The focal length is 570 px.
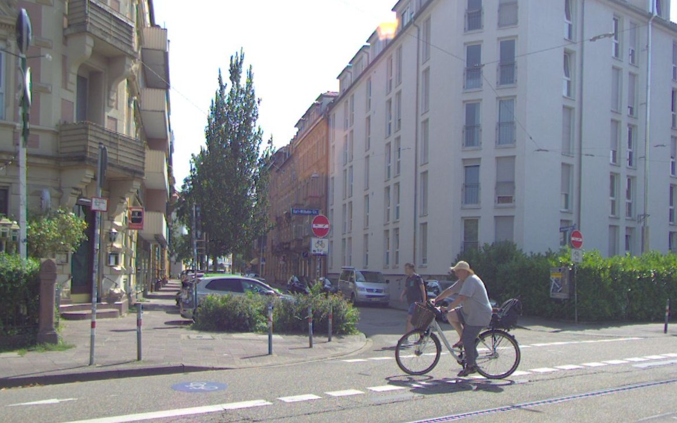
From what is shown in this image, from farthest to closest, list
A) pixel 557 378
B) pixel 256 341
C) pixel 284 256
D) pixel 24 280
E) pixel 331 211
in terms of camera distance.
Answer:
1. pixel 284 256
2. pixel 331 211
3. pixel 256 341
4. pixel 24 280
5. pixel 557 378

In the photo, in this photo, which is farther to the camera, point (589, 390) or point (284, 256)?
point (284, 256)

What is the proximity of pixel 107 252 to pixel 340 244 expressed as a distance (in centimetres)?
3069

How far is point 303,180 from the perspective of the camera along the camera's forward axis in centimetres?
6021

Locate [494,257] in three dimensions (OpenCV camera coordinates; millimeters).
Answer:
(6573, 1944, 25124)

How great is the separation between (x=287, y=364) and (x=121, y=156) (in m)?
9.80

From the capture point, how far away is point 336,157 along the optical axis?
48.5m

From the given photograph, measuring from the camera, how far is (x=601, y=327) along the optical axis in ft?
58.1

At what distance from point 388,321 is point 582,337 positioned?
227 inches

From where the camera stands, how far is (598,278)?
19.9 metres

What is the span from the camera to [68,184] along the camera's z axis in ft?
49.6

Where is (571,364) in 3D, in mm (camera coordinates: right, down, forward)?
(3929, 2524, 10002)

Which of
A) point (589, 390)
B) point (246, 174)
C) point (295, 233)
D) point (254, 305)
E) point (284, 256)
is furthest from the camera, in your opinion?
point (284, 256)

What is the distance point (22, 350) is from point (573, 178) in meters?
27.6

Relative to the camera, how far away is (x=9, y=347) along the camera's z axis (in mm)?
9071

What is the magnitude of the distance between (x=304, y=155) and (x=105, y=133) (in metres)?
45.0

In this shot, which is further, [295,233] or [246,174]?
[295,233]

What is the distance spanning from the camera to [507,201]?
27.9 metres

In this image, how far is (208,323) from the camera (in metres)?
13.9

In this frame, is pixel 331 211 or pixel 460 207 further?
pixel 331 211

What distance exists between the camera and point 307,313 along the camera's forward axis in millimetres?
11653

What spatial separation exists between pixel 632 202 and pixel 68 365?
108 feet

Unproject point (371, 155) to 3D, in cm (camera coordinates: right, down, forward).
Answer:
(216, -364, 3981)
